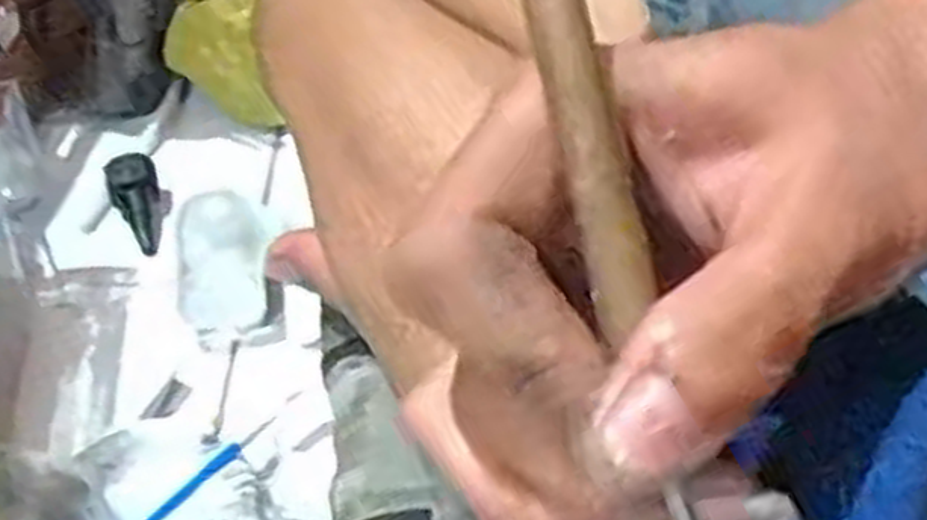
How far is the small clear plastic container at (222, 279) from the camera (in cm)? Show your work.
Opposite edges: (222, 189), (222, 349)
Physical span ≈ 7.4 cm
Apparent span = 349 - 189 = 160 px
Focal length ≈ 1210 px
Distance = focal length * physical span / apparent span = 1210 * 7.4 / 160 = 56.0 cm
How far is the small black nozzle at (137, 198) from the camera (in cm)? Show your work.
Opposite edges: (108, 162), (157, 252)
Physical span ≈ 5.1 cm
Apparent span = sqrt((157 - 108)^2 + (252 - 162)^2) = 102 px
Distance = focal length * physical span / apparent span = 1210 * 5.1 / 102 = 60.5 cm
